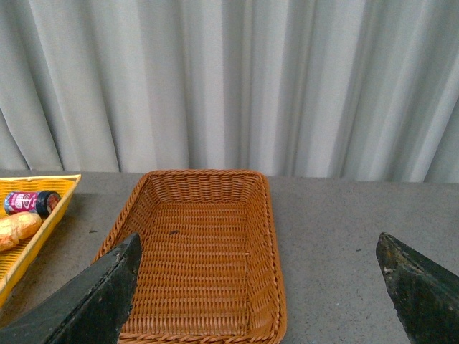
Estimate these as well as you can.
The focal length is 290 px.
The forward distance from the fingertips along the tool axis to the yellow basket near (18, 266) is 20 centimeters.
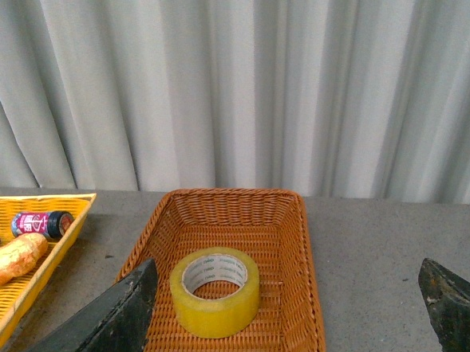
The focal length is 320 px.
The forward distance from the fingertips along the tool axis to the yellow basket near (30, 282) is 22 centimeters.
